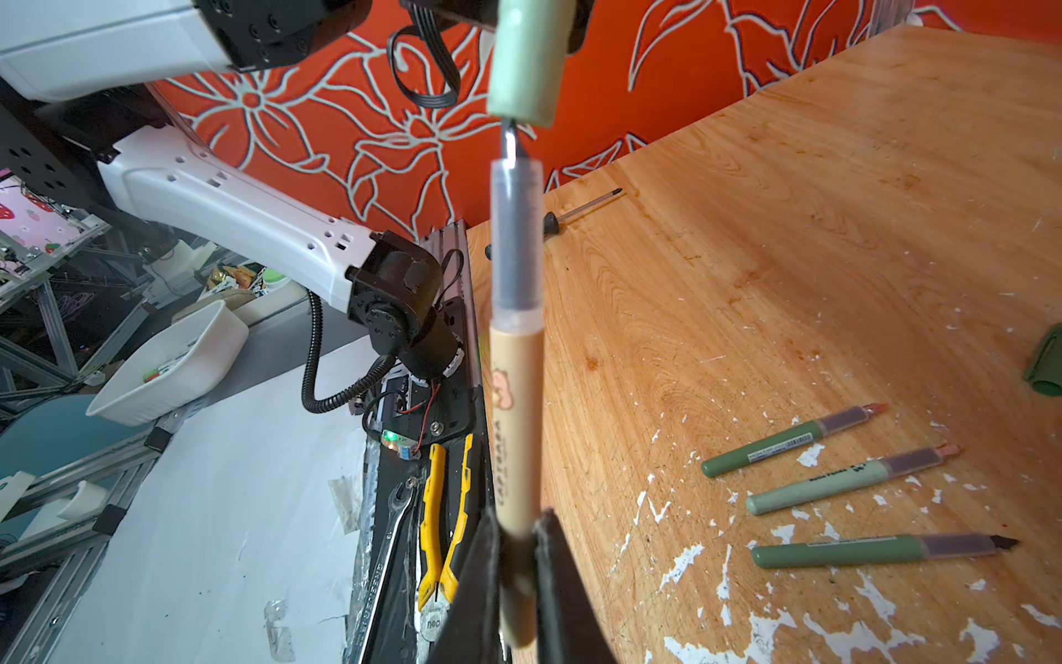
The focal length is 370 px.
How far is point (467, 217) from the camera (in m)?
0.684
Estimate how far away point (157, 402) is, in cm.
58.8
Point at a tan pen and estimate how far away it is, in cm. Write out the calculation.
Location: (525, 466)
Edges: (493, 385), (542, 385)
Size in the image = 542 - 493 = 49 px
True size: about 1.1 cm
Depth = focal length * true size / size in the image = 370 * 1.1 / 49 = 8.3 cm
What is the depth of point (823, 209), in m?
0.384
